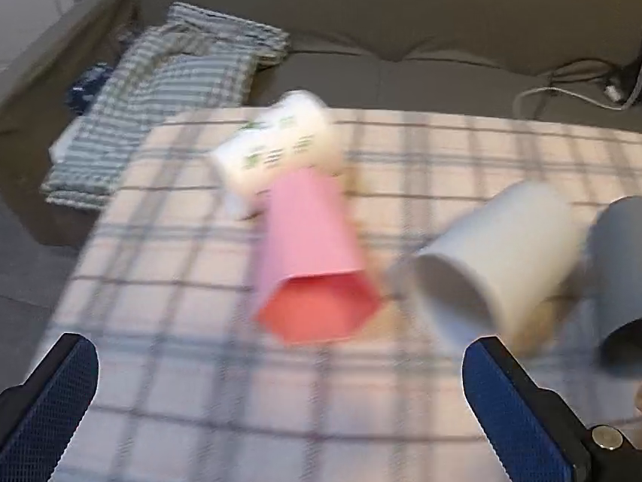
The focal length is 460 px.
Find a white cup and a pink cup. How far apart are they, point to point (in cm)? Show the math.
White cup: at (496, 271), depth ≈ 20.8 cm
Pink cup: at (308, 267), depth ≈ 22.7 cm
Offset across the image ≈ 9.2 cm
Depth offset = 22.7 − 20.8 = 1.9 cm
Distance = √(offset across the image² + depth offset²) = √(9.2² + 1.9²) = 9.4 cm
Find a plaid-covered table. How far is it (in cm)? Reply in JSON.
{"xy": [296, 418], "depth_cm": 23.0}
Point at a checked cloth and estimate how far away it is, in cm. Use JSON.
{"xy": [161, 86], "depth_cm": 78.2}
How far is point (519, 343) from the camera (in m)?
0.247
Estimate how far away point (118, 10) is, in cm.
94.6
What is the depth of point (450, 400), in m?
0.229
